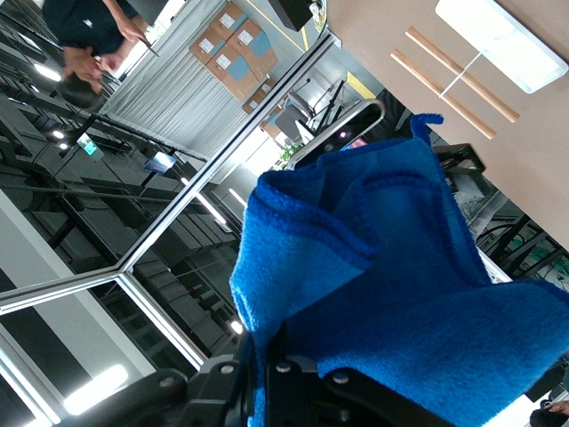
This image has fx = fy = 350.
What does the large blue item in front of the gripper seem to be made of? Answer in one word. Fabric
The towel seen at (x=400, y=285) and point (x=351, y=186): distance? 5.0 cm
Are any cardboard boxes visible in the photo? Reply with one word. Yes
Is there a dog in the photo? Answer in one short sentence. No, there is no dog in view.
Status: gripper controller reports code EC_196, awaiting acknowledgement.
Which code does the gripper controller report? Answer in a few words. Code EC_196
